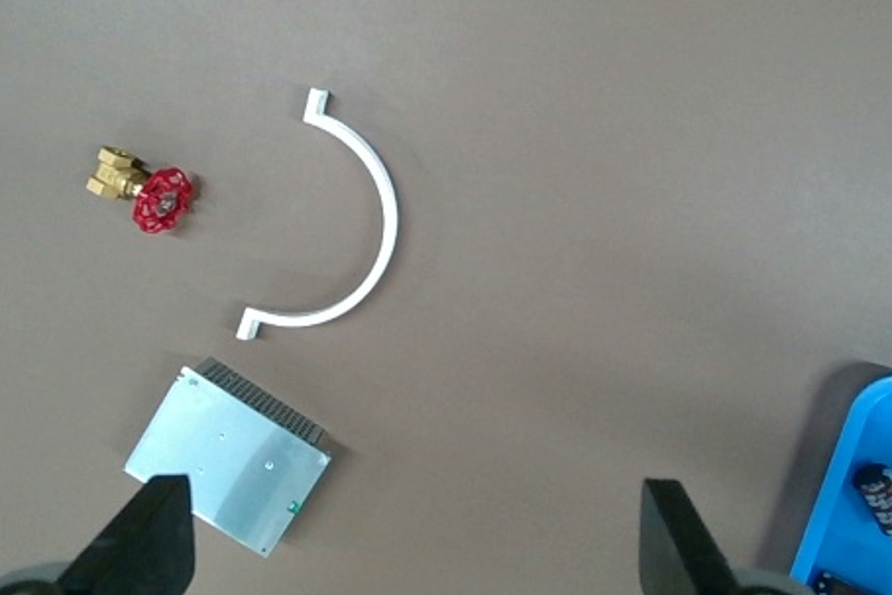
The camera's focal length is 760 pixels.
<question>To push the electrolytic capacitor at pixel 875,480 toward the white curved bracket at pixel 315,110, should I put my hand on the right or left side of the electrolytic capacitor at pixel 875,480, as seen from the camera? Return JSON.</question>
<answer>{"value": "right"}</answer>
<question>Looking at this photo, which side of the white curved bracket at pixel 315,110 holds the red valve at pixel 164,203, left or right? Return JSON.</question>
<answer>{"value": "left"}</answer>
